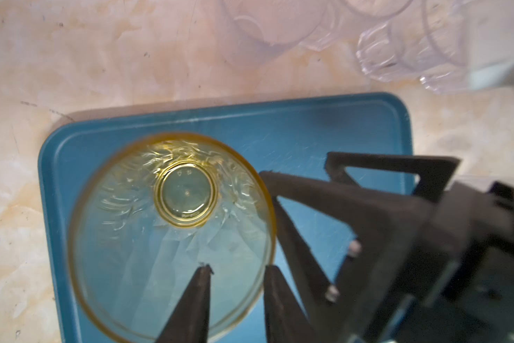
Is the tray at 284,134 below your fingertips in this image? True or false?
False.
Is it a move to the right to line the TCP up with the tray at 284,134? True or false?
True.
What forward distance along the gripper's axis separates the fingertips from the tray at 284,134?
17.0 cm.
